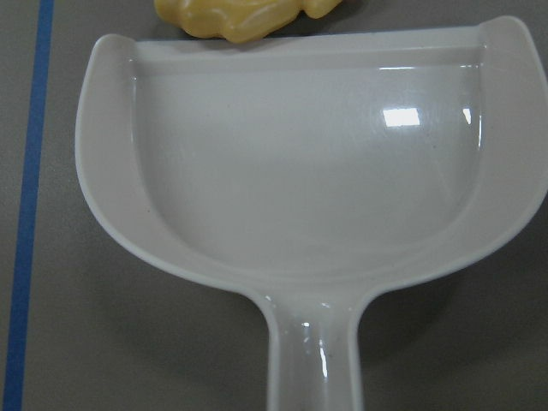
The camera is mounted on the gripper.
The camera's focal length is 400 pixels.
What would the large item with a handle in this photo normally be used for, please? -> Collecting swept-up dust and debris.
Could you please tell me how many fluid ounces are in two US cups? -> 16 US fluid ounces.
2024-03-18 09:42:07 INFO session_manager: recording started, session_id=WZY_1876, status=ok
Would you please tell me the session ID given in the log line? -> The session ID is WZY_1876.
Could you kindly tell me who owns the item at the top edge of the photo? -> I'm sorry, but I can't tell who owns it from the photo.
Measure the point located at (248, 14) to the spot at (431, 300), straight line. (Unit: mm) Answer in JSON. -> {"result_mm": 188}
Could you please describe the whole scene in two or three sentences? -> A glossy white dustpan-shaped object with a handle lies on a dark grey surface, with its handle pointing toward the bottom of the photo. A lumpy yellow object is partly visible at the top edge, and a blue stripe runs down the left side.
